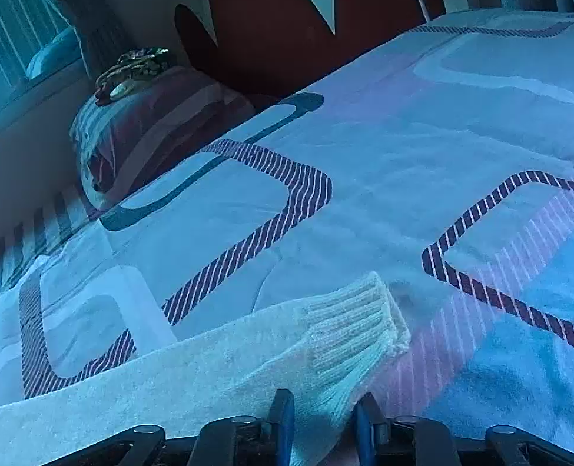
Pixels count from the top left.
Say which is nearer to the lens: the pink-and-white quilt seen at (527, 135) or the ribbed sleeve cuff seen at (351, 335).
The ribbed sleeve cuff.
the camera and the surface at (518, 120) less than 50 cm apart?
Yes.
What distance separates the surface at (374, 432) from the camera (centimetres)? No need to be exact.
9 cm.
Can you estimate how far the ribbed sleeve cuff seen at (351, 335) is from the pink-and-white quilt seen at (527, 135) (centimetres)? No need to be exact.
19 cm.
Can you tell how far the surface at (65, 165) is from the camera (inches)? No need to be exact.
66 in.
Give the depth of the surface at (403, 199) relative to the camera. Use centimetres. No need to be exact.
24 cm.
